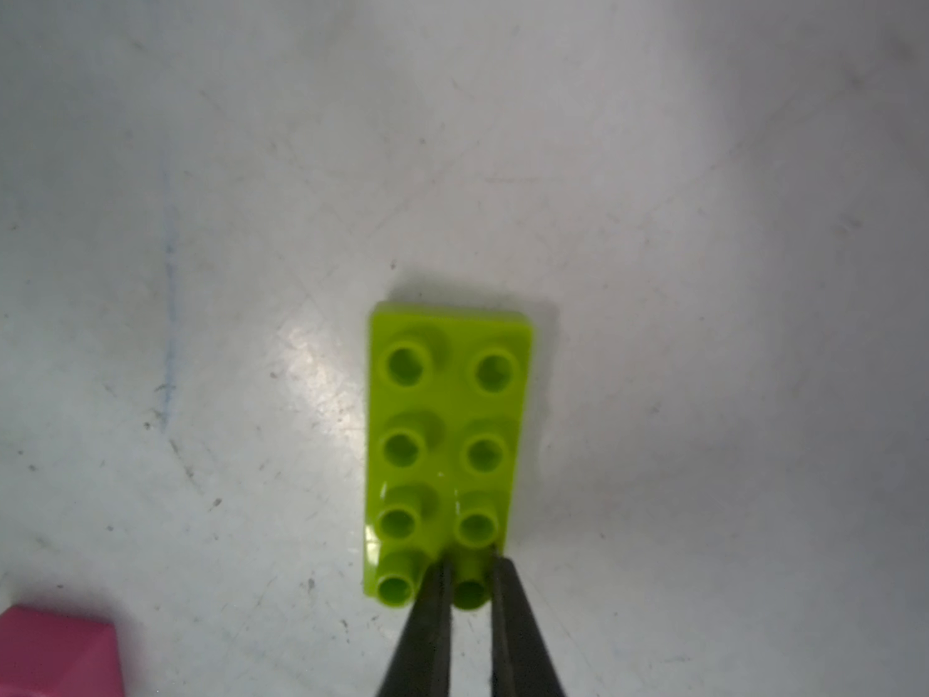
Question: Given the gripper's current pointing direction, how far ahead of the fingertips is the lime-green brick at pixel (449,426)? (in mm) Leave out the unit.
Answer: 8

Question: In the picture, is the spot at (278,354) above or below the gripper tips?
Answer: above

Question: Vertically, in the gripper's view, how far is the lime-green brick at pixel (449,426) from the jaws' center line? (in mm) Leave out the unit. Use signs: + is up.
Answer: +36

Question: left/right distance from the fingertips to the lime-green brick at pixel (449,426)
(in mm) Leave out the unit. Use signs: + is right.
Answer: -6

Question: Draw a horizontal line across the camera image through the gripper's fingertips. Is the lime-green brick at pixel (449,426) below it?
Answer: no

